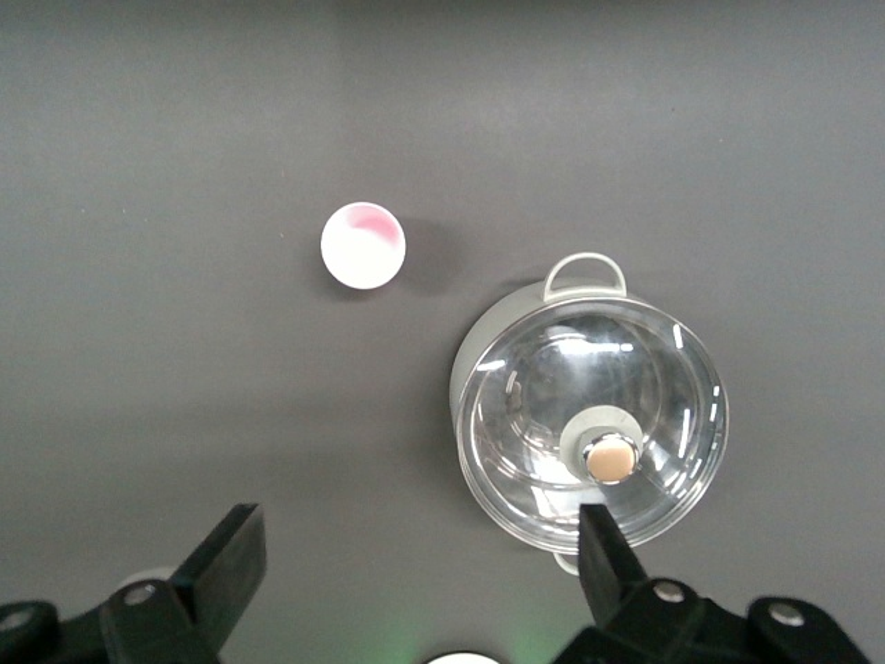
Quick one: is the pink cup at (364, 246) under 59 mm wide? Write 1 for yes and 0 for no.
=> 0
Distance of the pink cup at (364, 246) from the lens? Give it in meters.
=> Approximately 0.533 m.
